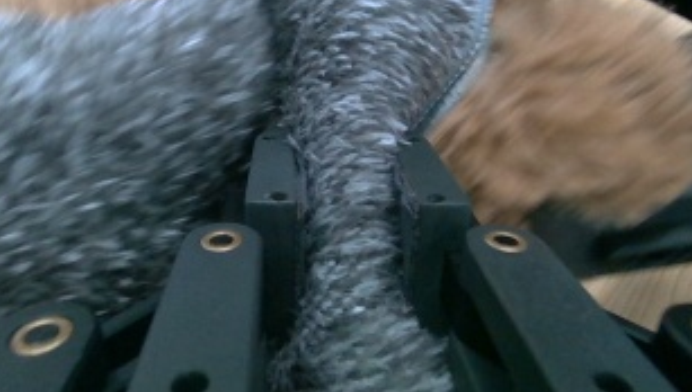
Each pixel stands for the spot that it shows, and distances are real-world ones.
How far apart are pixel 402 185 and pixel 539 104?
5.2cm

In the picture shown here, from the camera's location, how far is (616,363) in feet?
0.186

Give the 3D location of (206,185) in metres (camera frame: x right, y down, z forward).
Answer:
(-0.029, -0.002, 0.100)

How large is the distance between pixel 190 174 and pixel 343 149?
32 millimetres

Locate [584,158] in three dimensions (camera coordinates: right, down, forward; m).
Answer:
(0.064, -0.010, 0.137)

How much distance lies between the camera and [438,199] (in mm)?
84

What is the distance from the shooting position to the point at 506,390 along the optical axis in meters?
0.070

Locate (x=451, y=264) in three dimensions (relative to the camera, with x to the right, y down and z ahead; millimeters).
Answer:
(17, 11, 83)

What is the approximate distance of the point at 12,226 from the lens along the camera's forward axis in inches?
3.50

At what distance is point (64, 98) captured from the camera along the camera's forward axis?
0.333 feet

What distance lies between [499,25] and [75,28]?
0.099 m

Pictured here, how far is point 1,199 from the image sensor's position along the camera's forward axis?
0.320ft

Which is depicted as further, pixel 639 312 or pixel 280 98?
pixel 639 312

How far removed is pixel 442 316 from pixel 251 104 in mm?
57

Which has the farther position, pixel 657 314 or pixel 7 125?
pixel 657 314

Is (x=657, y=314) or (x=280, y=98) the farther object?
(x=657, y=314)

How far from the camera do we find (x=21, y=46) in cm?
9.1

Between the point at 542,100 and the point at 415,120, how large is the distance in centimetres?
3.8

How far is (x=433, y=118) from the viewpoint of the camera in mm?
111

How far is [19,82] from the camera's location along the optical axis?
0.089 metres

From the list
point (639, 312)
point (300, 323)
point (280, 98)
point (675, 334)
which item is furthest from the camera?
point (639, 312)

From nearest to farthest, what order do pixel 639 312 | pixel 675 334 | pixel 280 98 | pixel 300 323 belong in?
pixel 675 334, pixel 300 323, pixel 280 98, pixel 639 312
